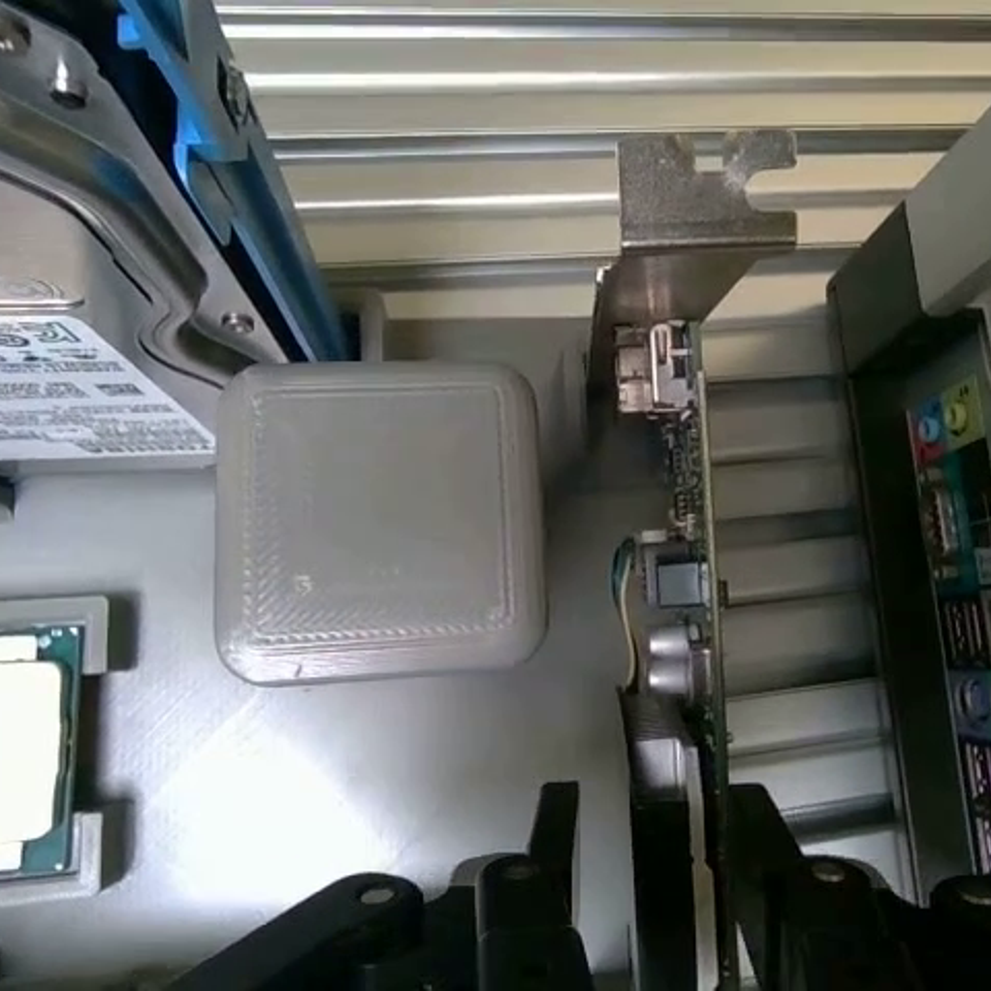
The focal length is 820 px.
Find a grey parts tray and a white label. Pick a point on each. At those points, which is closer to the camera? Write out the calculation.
Grey parts tray: at (380, 517), depth ≈ 6.9 cm
White label: at (50, 382), depth ≈ 13.2 cm
Comparison: 6.9 < 13.2
Answer: grey parts tray
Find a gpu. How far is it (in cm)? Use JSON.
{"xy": [676, 620], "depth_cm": 13.4}
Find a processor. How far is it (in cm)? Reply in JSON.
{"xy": [1, 736], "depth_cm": 17.2}
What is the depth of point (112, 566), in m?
0.195
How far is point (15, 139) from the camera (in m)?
0.077
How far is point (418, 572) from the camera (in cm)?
6.8
